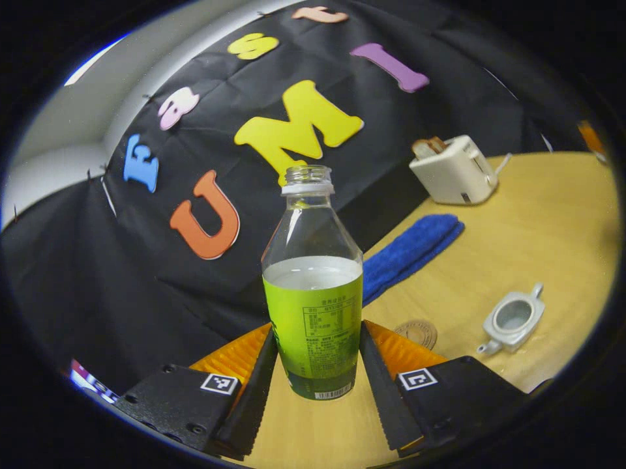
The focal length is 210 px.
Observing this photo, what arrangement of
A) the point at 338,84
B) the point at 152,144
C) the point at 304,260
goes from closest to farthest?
the point at 304,260, the point at 338,84, the point at 152,144

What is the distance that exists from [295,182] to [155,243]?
34.76 inches

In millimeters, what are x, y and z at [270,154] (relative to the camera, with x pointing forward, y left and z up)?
(589, 129, 279)

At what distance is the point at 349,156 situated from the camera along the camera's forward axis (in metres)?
0.568

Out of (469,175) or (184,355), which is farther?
(184,355)

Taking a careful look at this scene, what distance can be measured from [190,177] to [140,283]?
0.535 m

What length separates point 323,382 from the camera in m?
0.102

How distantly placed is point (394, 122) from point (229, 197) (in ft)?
1.991

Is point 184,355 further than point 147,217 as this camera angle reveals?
No

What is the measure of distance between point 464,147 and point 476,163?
0.046m

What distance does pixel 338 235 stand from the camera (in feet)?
0.345

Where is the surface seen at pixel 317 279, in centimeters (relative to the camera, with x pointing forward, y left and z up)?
(9.6, -0.2, -2.4)

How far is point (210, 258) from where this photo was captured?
0.686 meters

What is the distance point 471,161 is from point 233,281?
81.1 cm

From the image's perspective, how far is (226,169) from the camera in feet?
2.058

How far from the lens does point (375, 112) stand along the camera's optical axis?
542mm

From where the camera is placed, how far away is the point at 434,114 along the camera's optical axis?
18.84 inches

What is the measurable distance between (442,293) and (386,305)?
0.383ft

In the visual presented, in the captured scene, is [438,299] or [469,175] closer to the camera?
[438,299]

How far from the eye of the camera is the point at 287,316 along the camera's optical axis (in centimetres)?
10.0

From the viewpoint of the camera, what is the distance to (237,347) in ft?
0.325

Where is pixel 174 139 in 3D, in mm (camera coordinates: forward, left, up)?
(631, 568, 449)

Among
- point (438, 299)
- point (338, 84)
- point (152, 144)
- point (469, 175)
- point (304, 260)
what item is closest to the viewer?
point (304, 260)
